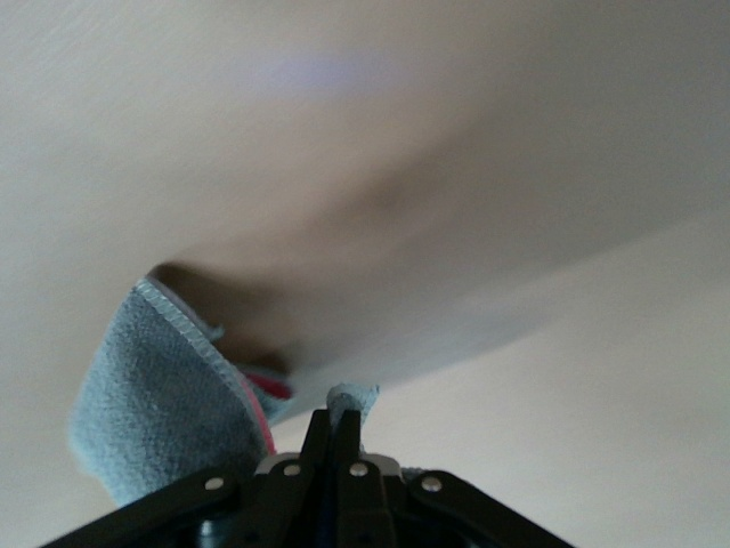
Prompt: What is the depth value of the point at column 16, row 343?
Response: 19.4 centimetres

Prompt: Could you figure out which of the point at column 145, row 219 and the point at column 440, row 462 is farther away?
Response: the point at column 440, row 462

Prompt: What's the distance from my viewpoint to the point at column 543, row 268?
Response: 18.3 centimetres

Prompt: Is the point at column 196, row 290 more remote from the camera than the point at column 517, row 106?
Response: yes

